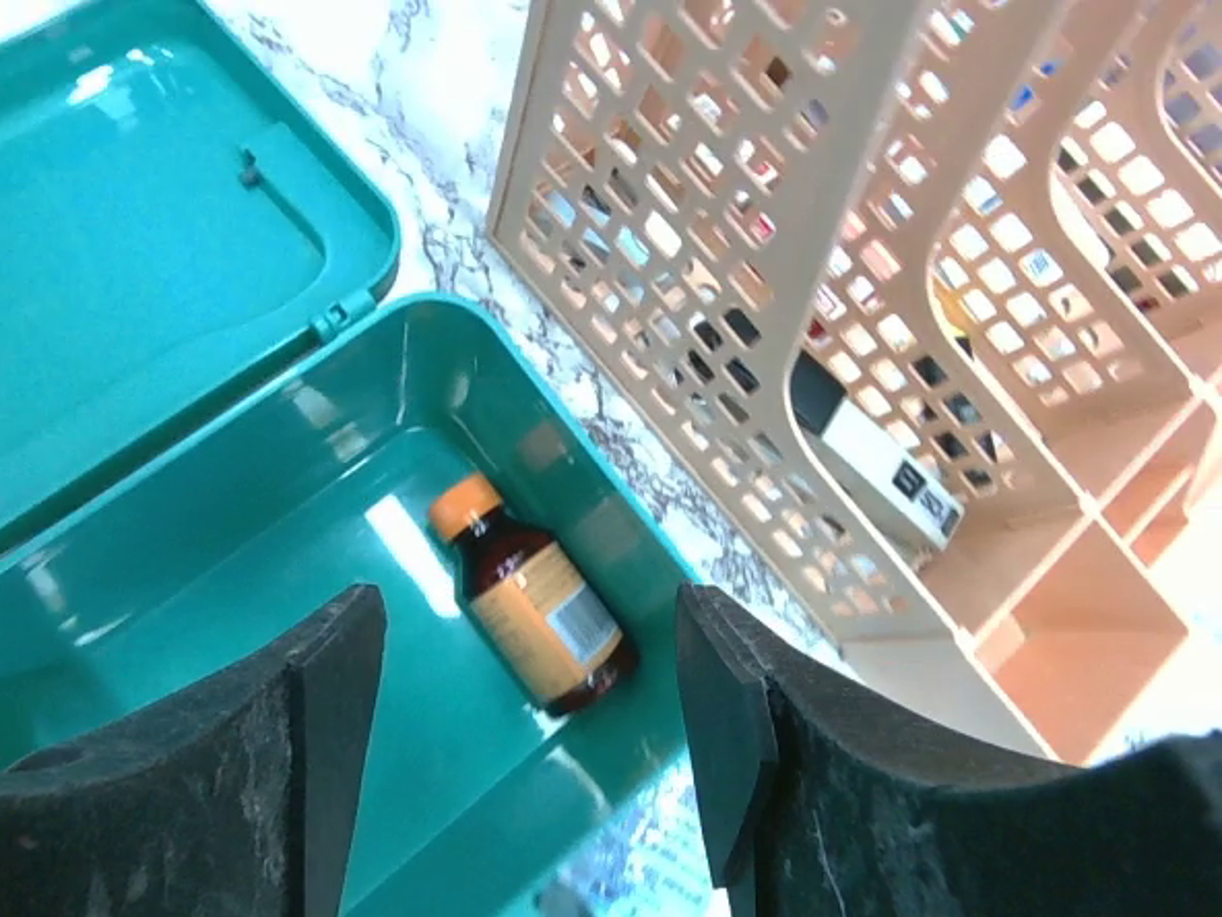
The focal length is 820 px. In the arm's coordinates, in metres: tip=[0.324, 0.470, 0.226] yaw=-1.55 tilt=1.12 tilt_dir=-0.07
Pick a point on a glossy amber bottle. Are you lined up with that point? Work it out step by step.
Glossy amber bottle: at (550, 624)
Going straight down, the gripper lands at: (460, 650)
Error right in the image ~ 0.030 m
Error up in the image ~ 0.007 m
Image right, in the arm's axes = (cos(yaw), sin(yaw)) = (cos(-1.55), sin(-1.55)) = (0.021, -1.000)
Image up, in the arm's axes = (-sin(yaw), cos(yaw)) = (1.000, 0.021)
Move = error right * image right + error up * image up = 0.030 * (0.021, -1.000) + 0.007 * (1.000, 0.021) = (0.008, -0.030) m
Target = tip + move = (0.324, 0.470) + (0.008, -0.030) = (0.332, 0.440) m
Distance to move = sqrt(0.008**2 + (-0.030)**2) = 0.031 m
Lined up (within 0.02 m)? 0.031 >= 0.02, so no
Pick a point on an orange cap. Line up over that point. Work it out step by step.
Orange cap: at (471, 496)
Going straight down, the gripper lands at: (460, 650)
Error right in the image ~ 0.001 m
Error up in the image ~ 0.057 m
Image right, in the arm's axes = (cos(yaw), sin(yaw)) = (cos(-1.55), sin(-1.55)) = (0.021, -1.000)
Image up, in the arm's axes = (-sin(yaw), cos(yaw)) = (1.000, 0.021)
Move = error right * image right + error up * image up = 0.001 * (0.021, -1.000) + 0.057 * (1.000, 0.021) = (0.057, 0.000) m
Target = tip + move = (0.324, 0.470) + (0.057, 0.000) = (0.381, 0.470) m
Distance to move = sqrt(0.057**2 + 0.000**2) = 0.057 m
Lined up before the move (within 0.02 m)? 0.057 >= 0.02, so no
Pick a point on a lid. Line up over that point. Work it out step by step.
Lid: at (137, 228)
Going straight down, the gripper lands at: (460, 650)
Error right in the image ~ -0.114 m
Error up in the image ~ 0.134 m
Image right, in the arm's axes = (cos(yaw), sin(yaw)) = (cos(-1.55), sin(-1.55)) = (0.021, -1.000)
Image up, in the arm's axes = (-sin(yaw), cos(yaw)) = (1.000, 0.021)
Move = error right * image right + error up * image up = -0.114 * (0.021, -1.000) + 0.134 * (1.000, 0.021) = (0.132, 0.117) m
Target = tip + move = (0.324, 0.470) + (0.132, 0.117) = (0.456, 0.587) m
Distance to move = sqrt(0.132**2 + 0.117**2) = 0.176 m
Lined up before the move (within 0.02 m)? 0.176 >= 0.02, so no
